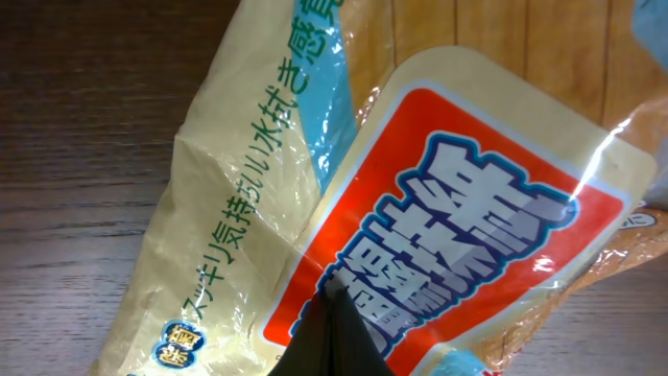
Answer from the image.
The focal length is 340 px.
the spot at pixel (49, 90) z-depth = 9.2 centimetres.
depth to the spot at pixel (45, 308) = 12.0 centimetres.
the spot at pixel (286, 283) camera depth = 9.8 centimetres.
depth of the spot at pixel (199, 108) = 9.0 centimetres.
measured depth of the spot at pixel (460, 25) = 8.2 centimetres.
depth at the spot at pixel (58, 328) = 12.3 centimetres.
